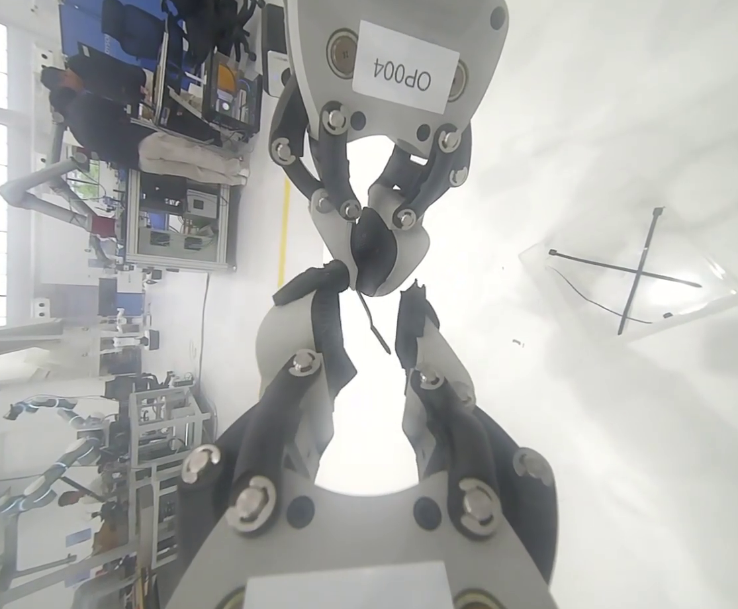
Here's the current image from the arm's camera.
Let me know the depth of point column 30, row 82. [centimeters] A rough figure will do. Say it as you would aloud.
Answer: three hundred forty-three centimetres
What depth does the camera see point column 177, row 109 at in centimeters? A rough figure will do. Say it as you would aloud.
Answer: two hundred sixty-one centimetres
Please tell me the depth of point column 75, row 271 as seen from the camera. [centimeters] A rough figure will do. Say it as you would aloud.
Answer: four hundred thirty centimetres
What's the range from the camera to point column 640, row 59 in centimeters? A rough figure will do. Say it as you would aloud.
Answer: twenty-three centimetres
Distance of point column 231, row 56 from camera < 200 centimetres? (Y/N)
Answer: N
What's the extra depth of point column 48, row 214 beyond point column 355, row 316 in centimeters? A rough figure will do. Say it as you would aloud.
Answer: two hundred five centimetres
